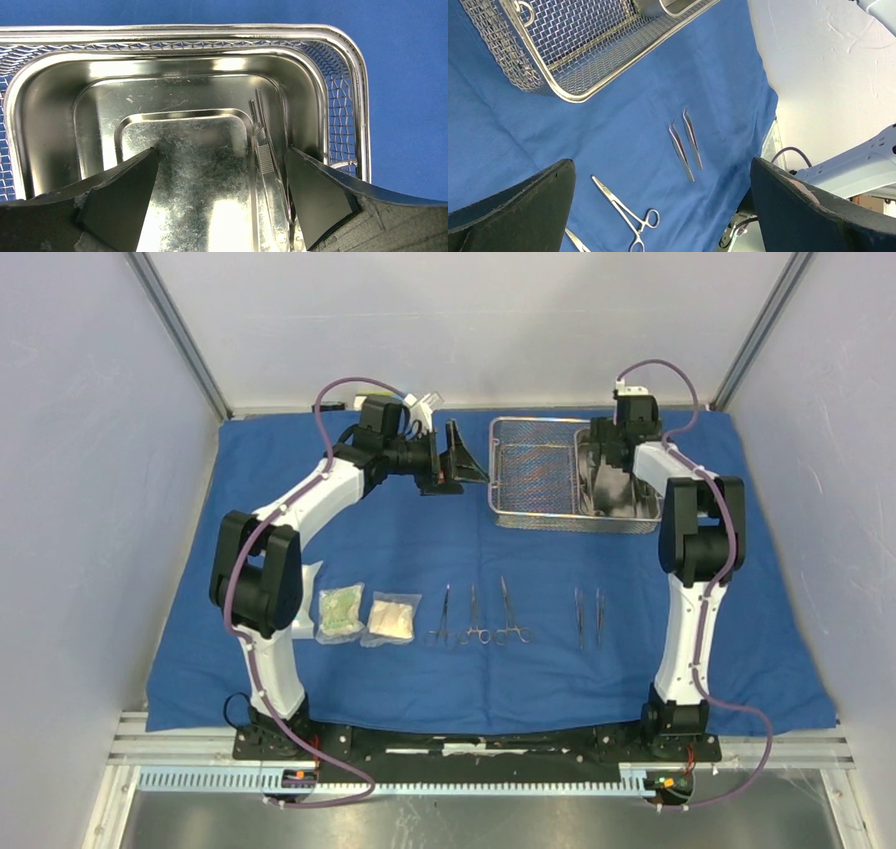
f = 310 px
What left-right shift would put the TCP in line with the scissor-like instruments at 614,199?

Left by 56 millimetres.

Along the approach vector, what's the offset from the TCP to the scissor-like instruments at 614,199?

78 millimetres.

